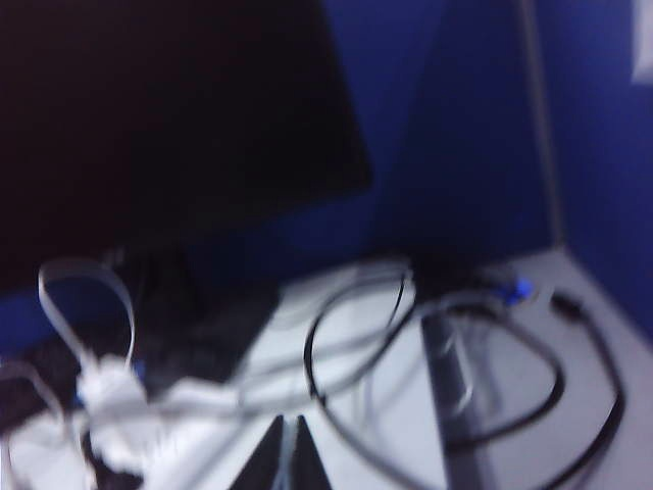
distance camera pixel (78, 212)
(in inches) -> About 21.8 in from the camera.
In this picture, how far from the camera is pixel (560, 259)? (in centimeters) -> It's roughly 60.8 cm from the lens.
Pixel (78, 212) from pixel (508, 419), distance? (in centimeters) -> 51.4 cm or so.
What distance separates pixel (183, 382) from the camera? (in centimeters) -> 49.2 cm from the camera.
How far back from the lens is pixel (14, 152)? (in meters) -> Looks like 0.527 m.
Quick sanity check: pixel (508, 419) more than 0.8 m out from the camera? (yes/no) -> no
